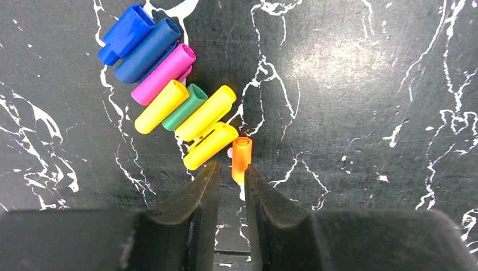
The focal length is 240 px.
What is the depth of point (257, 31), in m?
0.122
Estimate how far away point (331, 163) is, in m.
0.163
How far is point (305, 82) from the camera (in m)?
0.134
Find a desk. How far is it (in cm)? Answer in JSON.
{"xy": [349, 84], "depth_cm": 13.3}
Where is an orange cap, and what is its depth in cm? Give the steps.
Location: (242, 160)
Opposite edges: (232, 160), (251, 160)
Apparent size = 251 − 232 = 19 px
Actual size ≈ 1.3 cm
Depth = focal length × actual size / apparent size = 240 × 1.3 / 19 = 16.4 cm
